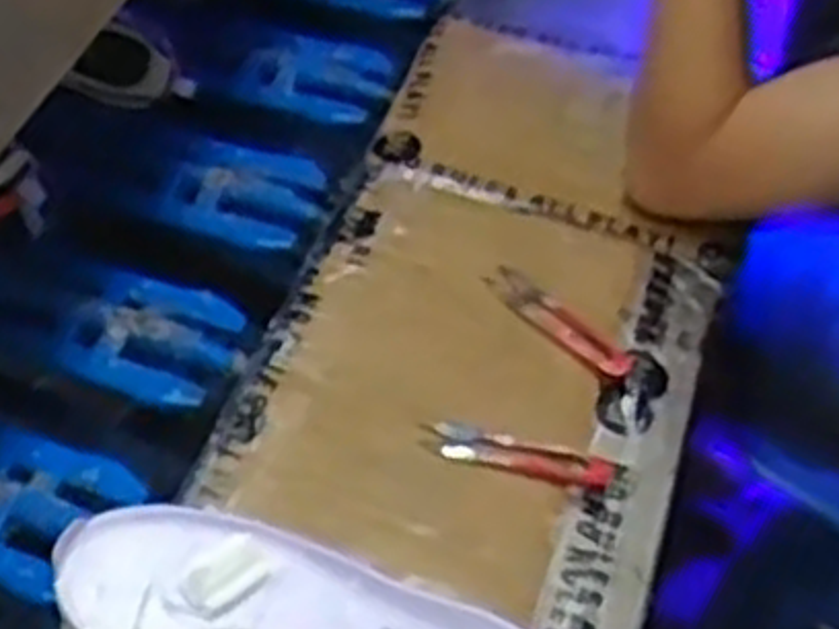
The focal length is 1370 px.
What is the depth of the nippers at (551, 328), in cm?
81.7
